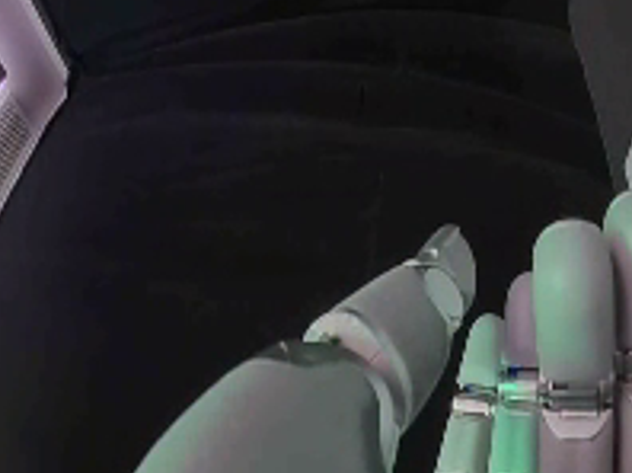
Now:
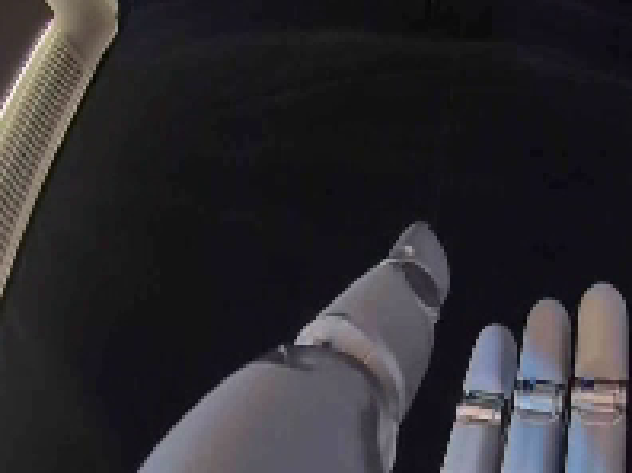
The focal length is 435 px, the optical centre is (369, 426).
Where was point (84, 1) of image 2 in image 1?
[35, 65]
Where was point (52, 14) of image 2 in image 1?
[4, 74]
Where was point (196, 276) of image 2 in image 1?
[134, 346]
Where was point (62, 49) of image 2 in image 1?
[11, 110]
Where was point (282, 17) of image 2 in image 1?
[223, 99]
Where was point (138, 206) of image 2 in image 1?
[79, 274]
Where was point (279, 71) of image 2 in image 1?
[218, 151]
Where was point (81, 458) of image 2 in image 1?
out of view
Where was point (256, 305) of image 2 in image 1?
[193, 375]
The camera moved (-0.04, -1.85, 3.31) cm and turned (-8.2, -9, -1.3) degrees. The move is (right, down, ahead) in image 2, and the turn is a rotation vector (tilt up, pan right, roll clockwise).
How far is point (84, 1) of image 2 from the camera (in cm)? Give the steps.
Match in image 1: (35, 65)
Lens distortion: too large to triangulate
Depth by eye ~ 114.4 cm
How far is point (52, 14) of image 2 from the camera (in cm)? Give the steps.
Match in image 1: (4, 74)
Lens distortion: too large to triangulate
Depth by eye ~ 102.2 cm
